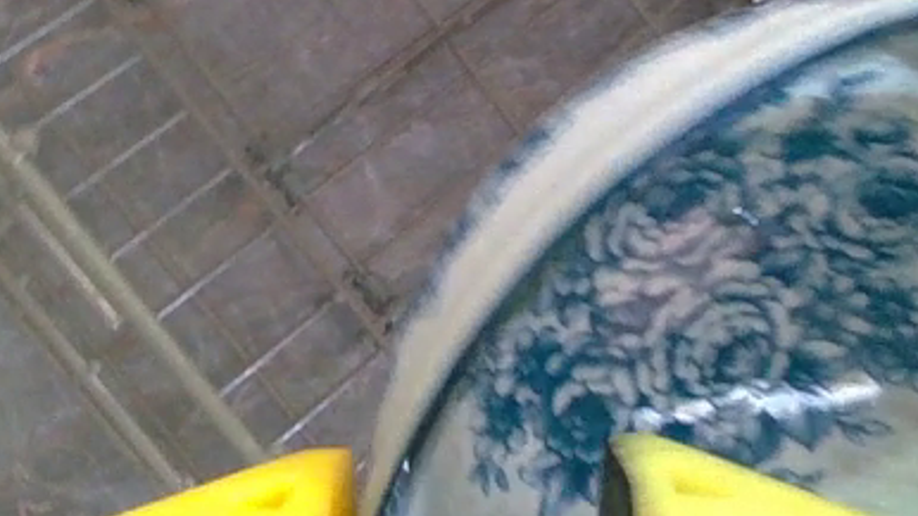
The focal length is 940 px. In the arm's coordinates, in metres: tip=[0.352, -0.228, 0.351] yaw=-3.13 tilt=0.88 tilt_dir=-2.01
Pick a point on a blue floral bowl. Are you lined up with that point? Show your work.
Blue floral bowl: pixel (757, 253)
Where the gripper would land if lowered vertically: (415, 483)
Offset right in the picture ~ 0.049 m
Offset up in the picture ~ 0.030 m
Picture right, in the arm's axes = (cos(yaw), sin(yaw)) = (cos(-3.13), sin(-3.13)) = (-1.000, -0.012)
Picture up, in the arm's axes = (-sin(yaw), cos(yaw)) = (0.012, -1.000)
Move = offset right * picture right + offset up * picture up = 0.049 * (-1.000, -0.012) + 0.030 * (0.012, -1.000) = (-0.049, -0.031) m
New position = tip + move = (0.352, -0.228) + (-0.049, -0.031) = (0.303, -0.259) m
Length of the move = sqrt((-0.049)**2 + (-0.031)**2) = 0.058 m
Lined up (within 0.02 m)? 0.058 >= 0.02, so no
